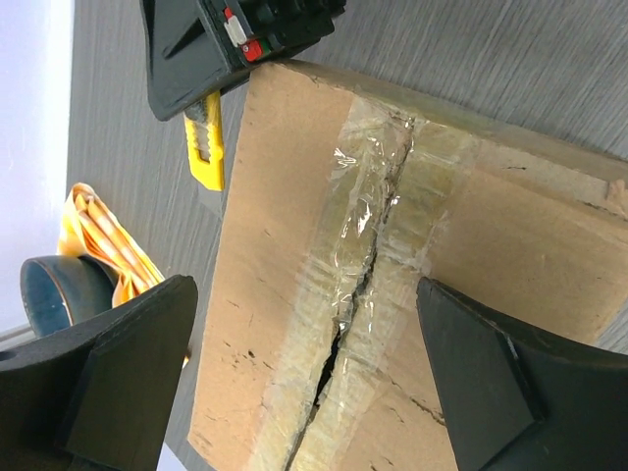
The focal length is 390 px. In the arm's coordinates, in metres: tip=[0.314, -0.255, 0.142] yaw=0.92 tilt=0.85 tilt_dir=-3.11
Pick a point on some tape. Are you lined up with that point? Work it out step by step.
Tape: at (368, 206)
Spot straight below the gripper: (338, 268)
Offset right in the image ≈ 0.013 m
Offset up in the image ≈ 0.029 m
Image right, in the arm's axes = (cos(yaw), sin(yaw)) = (cos(0.92), sin(0.92)) = (0.606, 0.796)
Image up, in the arm's axes = (-sin(yaw), cos(yaw)) = (-0.796, 0.606)
Move = offset right × image right + offset up × image up = 0.013 × (0.606, 0.796) + 0.029 × (-0.796, 0.606) = (-0.015, 0.028) m
Goal = tip + move = (0.314, -0.255) + (-0.015, 0.028) = (0.299, -0.227) m
Distance to move = √((-0.015)² + 0.028²) = 0.032 m
Lined up (within 0.02 m)? 0.032 ≥ 0.02, so no
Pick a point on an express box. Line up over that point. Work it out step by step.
Express box: at (286, 246)
Spot straight below the gripper: (338, 268)
Offset right in the image ≈ -0.028 m
Offset up in the image ≈ 0.005 m
Image right, in the arm's axes = (cos(yaw), sin(yaw)) = (cos(0.92), sin(0.92)) = (0.606, 0.796)
Image up, in the arm's axes = (-sin(yaw), cos(yaw)) = (-0.796, 0.606)
Move = offset right × image right + offset up × image up = -0.028 × (0.606, 0.796) + 0.005 × (-0.796, 0.606) = (-0.021, -0.019) m
Goal = tip + move = (0.314, -0.255) + (-0.021, -0.019) = (0.293, -0.274) m
Distance to move = √((-0.021)² + (-0.019)²) = 0.028 m
Lined up already (within 0.02 m)? 0.028 ≥ 0.02, so no
